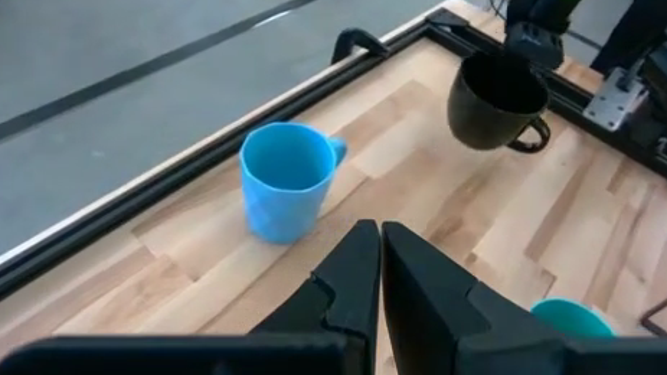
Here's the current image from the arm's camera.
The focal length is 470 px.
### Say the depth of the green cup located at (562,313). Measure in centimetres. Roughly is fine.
35 cm

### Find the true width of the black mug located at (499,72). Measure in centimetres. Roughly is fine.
11 cm

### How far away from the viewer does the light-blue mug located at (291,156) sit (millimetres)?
483 mm

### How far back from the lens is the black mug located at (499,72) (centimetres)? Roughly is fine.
54 cm

